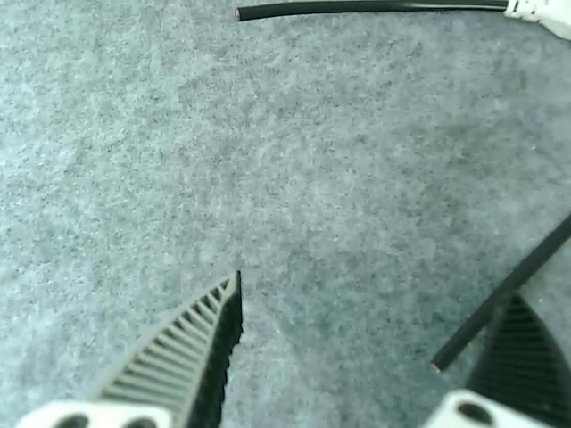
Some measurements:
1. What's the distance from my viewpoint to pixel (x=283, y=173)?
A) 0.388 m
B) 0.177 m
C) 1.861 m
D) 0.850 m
B
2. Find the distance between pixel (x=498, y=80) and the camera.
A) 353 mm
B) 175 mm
B
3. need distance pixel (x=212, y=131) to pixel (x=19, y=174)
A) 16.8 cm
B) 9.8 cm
B
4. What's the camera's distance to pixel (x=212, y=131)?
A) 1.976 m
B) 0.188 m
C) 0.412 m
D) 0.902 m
B
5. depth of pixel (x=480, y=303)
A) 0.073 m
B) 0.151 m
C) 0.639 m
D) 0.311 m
B
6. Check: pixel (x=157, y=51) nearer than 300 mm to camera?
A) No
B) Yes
B
